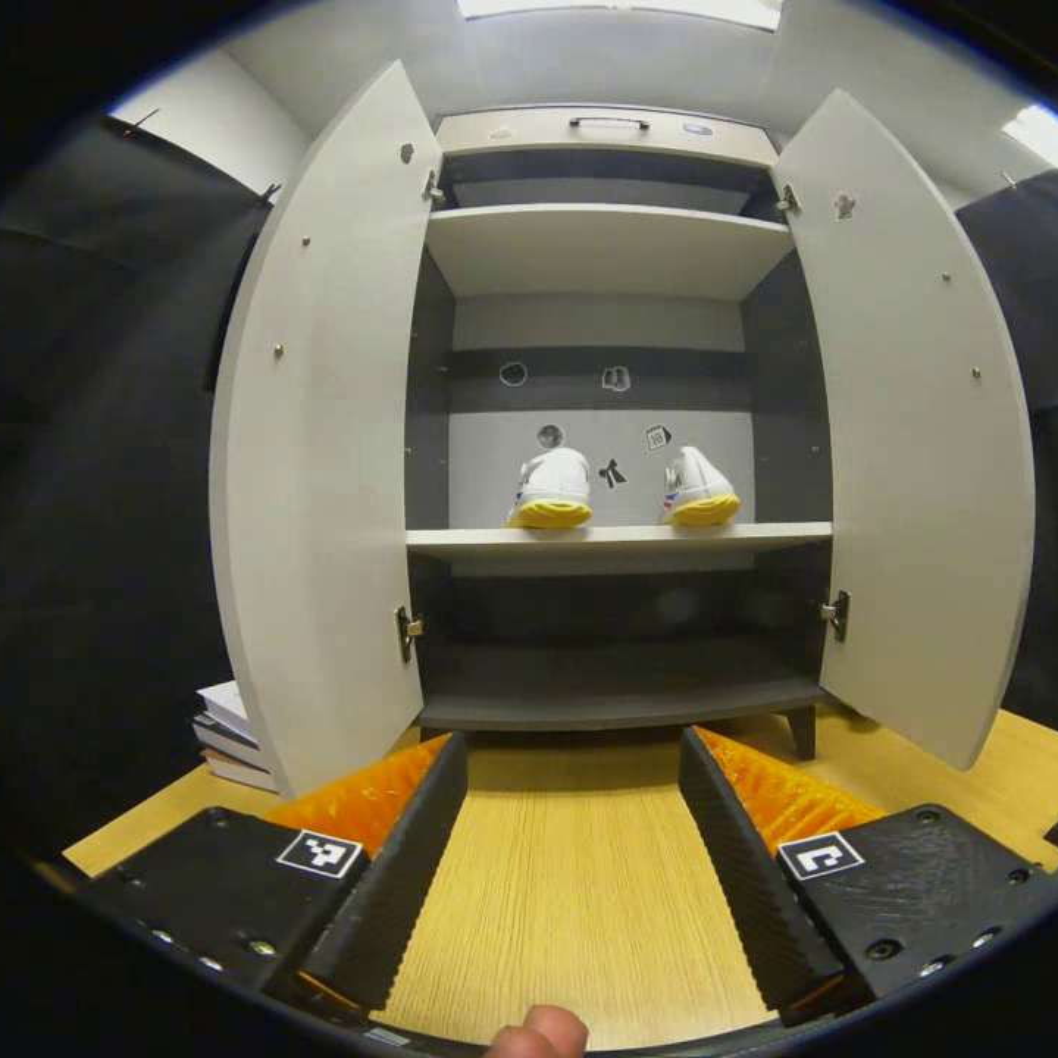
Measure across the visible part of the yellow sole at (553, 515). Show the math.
Real span ~ 6.5 cm
Edge pixels: (513, 515), (589, 515)
Span in pixels = 589 - 513 = 76 px
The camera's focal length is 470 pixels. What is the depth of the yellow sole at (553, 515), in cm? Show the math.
Depth = focal length * real span / span in pixels = 470 * 6.5 / 76 = 40.2 cm
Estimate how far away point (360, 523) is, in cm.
31.6
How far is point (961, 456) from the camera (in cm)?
24.2
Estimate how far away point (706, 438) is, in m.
0.685
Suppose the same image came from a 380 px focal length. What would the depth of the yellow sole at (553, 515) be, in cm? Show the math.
Depth = focal length * real span / span in pixels = 380 * 6.5 / 76 = 32.5 cm
